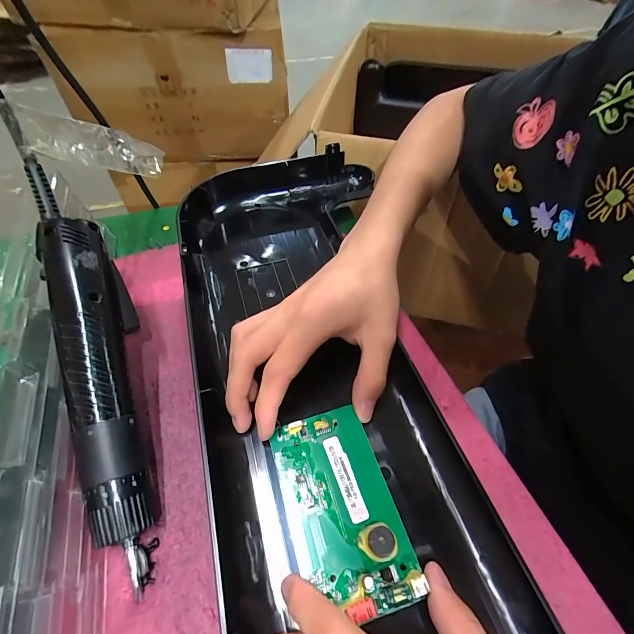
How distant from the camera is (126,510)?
18.5cm

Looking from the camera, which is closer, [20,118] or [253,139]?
[20,118]

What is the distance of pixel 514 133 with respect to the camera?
27.7cm

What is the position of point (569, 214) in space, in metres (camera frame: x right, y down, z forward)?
(0.186, -0.076, 0.257)

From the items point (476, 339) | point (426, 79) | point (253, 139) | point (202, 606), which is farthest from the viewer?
point (253, 139)

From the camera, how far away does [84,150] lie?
24.3cm

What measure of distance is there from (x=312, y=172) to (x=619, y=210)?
274 mm

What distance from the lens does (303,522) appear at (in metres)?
0.196

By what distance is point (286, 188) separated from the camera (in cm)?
38.6

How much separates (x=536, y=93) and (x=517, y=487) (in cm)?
28.8

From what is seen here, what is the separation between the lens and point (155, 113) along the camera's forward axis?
2.730ft

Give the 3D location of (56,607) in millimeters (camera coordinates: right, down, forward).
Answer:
(-123, 138, 165)

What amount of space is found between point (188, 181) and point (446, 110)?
78.8 cm

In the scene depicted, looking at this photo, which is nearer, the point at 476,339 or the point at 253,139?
the point at 476,339

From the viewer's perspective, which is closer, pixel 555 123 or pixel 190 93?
pixel 555 123

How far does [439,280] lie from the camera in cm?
50.7

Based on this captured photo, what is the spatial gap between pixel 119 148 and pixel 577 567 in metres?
0.390

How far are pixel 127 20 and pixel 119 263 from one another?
748mm

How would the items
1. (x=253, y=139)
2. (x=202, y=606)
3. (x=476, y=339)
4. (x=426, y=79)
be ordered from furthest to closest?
(x=253, y=139)
(x=426, y=79)
(x=476, y=339)
(x=202, y=606)

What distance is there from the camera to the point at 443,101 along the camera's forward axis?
35.1 cm

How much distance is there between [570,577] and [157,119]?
41.08 inches

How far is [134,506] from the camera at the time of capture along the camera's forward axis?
18.8 cm

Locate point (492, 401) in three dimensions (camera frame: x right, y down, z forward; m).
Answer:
(0.209, 0.101, 0.416)
